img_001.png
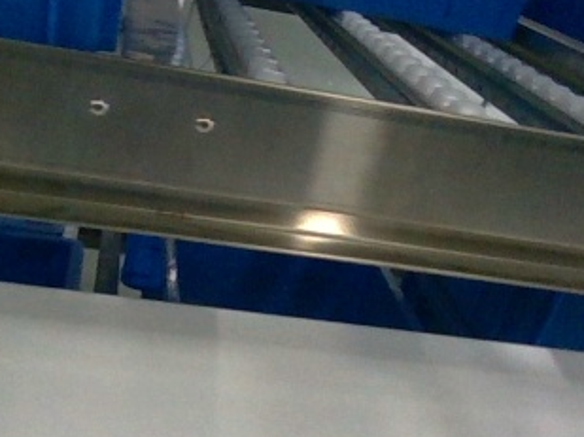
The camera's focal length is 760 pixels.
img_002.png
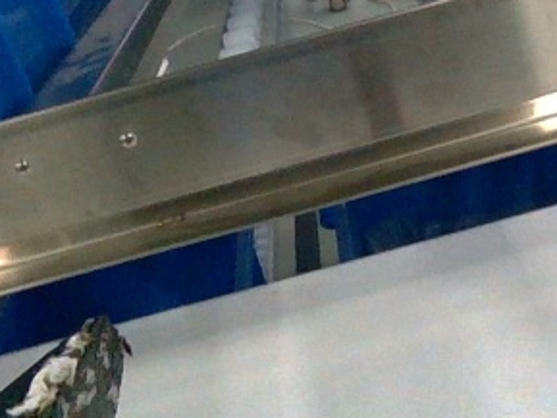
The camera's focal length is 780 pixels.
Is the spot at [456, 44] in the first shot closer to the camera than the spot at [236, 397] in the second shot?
No

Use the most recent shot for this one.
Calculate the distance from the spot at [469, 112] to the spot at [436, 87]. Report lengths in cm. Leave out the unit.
2.5

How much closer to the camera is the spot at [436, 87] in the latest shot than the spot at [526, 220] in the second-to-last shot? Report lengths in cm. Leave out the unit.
6.3

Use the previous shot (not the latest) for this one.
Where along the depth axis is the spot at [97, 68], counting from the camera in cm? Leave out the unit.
37.5

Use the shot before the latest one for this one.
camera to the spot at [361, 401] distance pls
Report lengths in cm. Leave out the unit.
48.0

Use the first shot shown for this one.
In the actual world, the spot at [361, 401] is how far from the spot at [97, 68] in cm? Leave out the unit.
25.8

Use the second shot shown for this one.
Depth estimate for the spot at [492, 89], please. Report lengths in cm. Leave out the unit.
41.0

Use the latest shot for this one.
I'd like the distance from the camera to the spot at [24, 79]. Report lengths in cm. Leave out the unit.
43.3

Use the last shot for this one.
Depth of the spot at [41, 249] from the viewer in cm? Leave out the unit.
45.0

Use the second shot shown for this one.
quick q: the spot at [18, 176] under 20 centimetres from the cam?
No

